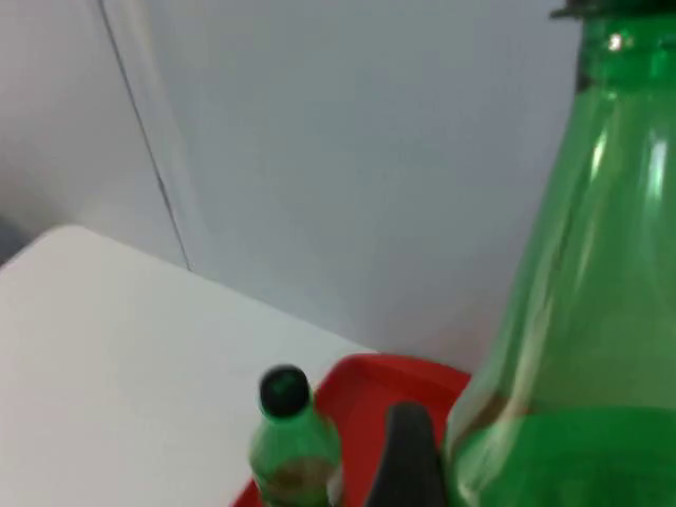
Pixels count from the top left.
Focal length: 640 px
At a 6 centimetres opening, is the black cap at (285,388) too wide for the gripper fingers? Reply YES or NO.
NO
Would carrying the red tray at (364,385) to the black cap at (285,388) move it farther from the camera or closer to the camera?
closer
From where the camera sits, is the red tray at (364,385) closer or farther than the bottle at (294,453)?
farther
